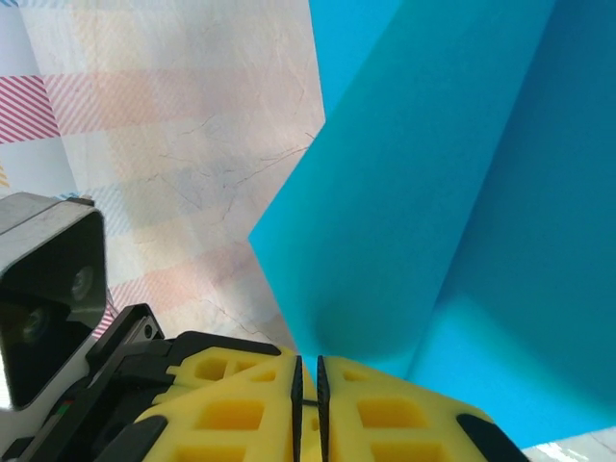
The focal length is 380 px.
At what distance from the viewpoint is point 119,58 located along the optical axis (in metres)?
0.246

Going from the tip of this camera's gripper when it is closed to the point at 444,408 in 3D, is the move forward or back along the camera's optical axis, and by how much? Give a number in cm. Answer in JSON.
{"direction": "back", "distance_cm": 2.8}

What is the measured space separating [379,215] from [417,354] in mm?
46

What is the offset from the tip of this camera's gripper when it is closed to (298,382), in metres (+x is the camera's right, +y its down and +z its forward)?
(-0.002, -0.003, -0.011)

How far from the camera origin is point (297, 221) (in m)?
0.098

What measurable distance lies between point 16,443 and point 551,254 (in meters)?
0.154

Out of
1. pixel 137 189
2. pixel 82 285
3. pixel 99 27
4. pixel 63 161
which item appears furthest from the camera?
pixel 63 161

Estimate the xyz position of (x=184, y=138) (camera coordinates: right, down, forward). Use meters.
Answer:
(-0.065, -0.052, 0.206)

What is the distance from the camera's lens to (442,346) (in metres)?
0.105

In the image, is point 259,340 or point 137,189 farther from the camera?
point 137,189

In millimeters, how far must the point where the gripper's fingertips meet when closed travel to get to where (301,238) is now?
34

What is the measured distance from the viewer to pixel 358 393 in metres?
0.070

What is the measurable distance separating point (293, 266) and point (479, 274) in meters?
0.047

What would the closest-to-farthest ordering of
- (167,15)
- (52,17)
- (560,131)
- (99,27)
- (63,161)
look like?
(560,131) → (167,15) → (99,27) → (52,17) → (63,161)

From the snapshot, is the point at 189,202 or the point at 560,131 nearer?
the point at 560,131

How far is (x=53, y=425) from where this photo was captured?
112mm

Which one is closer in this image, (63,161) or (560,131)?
(560,131)

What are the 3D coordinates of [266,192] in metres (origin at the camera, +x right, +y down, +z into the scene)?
(-0.016, -0.017, 0.159)

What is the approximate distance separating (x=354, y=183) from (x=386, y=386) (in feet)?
0.152

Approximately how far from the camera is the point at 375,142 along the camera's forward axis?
3.50 inches

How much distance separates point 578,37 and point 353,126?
45 millimetres

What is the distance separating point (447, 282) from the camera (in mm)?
98

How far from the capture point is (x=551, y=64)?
0.227 feet

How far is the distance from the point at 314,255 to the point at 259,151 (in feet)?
0.228

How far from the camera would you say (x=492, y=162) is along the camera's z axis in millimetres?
81

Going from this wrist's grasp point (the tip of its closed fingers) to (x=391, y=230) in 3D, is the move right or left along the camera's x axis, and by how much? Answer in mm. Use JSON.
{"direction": "right", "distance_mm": 20}

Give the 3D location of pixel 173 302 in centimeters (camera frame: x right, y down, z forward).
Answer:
(-11.1, 6.0, 32.2)
